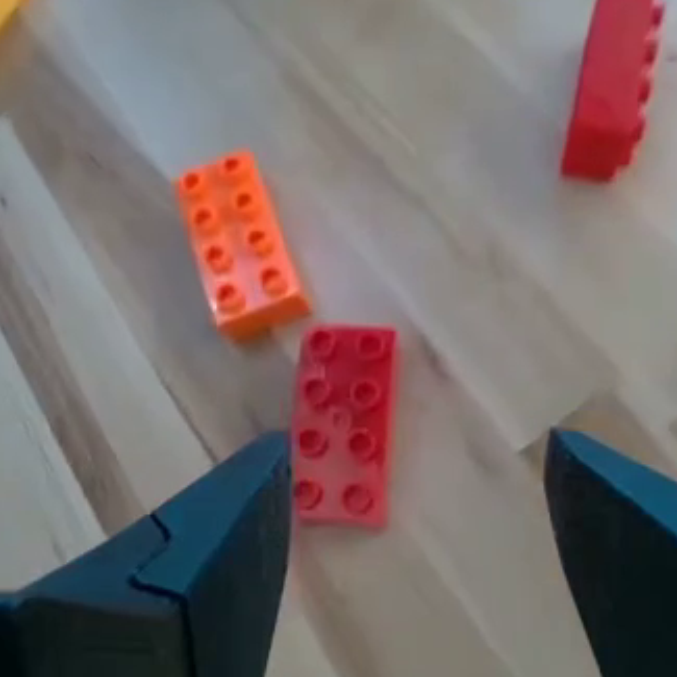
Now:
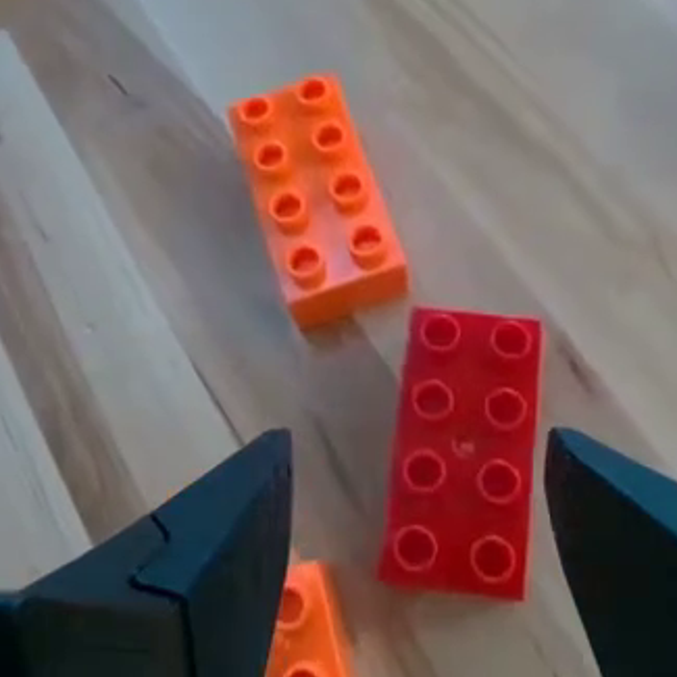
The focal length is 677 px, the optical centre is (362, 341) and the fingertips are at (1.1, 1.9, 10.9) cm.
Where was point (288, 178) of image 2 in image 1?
[215, 232]
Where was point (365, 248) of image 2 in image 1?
[270, 283]
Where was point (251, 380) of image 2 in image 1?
[200, 383]
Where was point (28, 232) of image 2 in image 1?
[32, 278]
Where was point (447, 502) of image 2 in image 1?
[326, 460]
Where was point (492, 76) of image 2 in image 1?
[376, 138]
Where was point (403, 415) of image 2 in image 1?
[295, 401]
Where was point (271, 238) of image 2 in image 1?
[205, 277]
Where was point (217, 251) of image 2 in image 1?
[171, 286]
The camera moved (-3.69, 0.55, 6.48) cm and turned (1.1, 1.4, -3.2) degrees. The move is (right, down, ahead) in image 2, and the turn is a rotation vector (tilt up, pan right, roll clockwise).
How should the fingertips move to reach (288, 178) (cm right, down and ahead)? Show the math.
Same point in image 1: (215, 232)
Lens distortion: small
Without the rotation = (215, 232) rotated by (-1.1, -1.4, 3.2) degrees = (204, 236)
Disparity in x = 204 - 288 = -84 px
Pixels from centre = 204 - 362 = -158 px
Depth = (focal length · move right - pixels from centre · move ahead) / disparity = (677 · (-3.69) - (-158) · 6.48) / (-84) = (-2498.13 - (-1023.84)) / (-84) = -1474.29 / (-84) = 17.6 cm
Right of the camera = (x - centre x) · depth / focal length = (288 - 362) · 17.6 / 677 = -1.9 cm
Down from the camera = (y - centre y) · depth / focal length = (178 - 341) · 17.6 / 677 = -4.2 cm
From the fingertips = (right, down, depth) - fingertips = (-1.9, -4.2, 17.6) - (1.1, 1.9, 10.9) = (-3.0, -6.1, 6.7) cm
Would closing now pinch that exact spot? no
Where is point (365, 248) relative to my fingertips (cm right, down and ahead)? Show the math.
Same point in image 1: (270, 283)
Lens distortion: small
Without the rotation = (270, 283) rotated by (-1.1, -1.4, 3.2) degrees = (256, 290)
Disparity in x = 256 - 365 = -109 px
Pixels from centre = 256 - 362 = -106 px
Depth = (focal length · move right - pixels from centre · move ahead) / disparity = (677 · (-3.69) - (-106) · 6.48) / (-109) = (-2498.13 - (-686.88)) / (-109) = -1811.25 / (-109) = 16.6 cm
Right of the camera = (x - centre x) · depth / focal length = (365 - 362) · 16.6 / 677 = 0.1 cm
Down from the camera = (y - centre y) · depth / focal length = (248 - 341) · 16.6 / 677 = -2.3 cm
From the fingertips = (right, down, depth) - fingertips = (0.1, -2.3, 16.6) - (1.1, 1.9, 10.9) = (-1.0, -4.2, 5.7) cm
Would closing now pinch that exact spot? no
